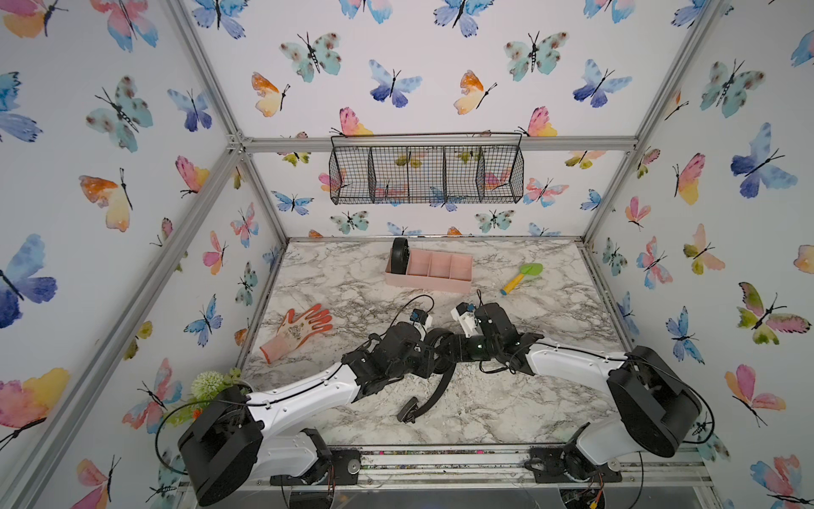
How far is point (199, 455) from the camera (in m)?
0.44
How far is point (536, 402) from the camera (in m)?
0.85
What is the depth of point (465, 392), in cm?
86.8
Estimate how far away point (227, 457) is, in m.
0.41
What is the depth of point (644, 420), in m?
0.44
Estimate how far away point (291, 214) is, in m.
1.18
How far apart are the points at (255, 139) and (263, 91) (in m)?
0.15
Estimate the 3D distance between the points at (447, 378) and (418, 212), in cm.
63.3
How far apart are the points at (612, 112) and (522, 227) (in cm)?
47.1
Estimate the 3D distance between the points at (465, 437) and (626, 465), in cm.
38.7
